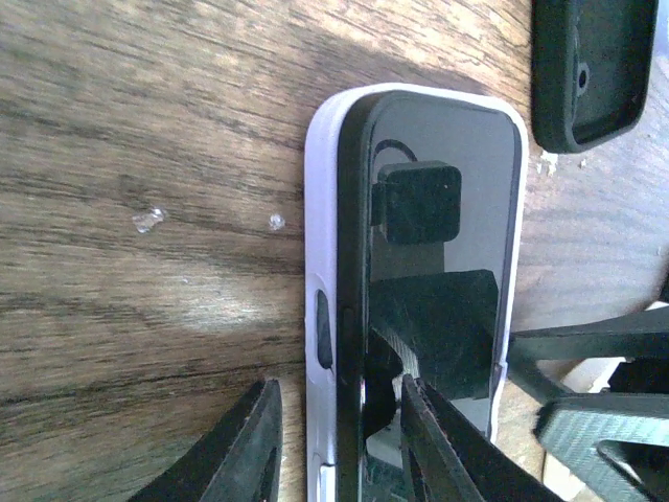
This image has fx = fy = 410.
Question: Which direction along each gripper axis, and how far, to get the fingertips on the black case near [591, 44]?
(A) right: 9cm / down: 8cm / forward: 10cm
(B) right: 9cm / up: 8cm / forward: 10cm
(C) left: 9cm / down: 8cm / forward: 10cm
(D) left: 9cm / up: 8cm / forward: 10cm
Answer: B

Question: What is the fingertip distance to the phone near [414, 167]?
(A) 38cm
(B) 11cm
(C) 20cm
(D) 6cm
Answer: D

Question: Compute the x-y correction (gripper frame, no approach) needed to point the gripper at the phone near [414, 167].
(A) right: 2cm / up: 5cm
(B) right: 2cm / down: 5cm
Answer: A

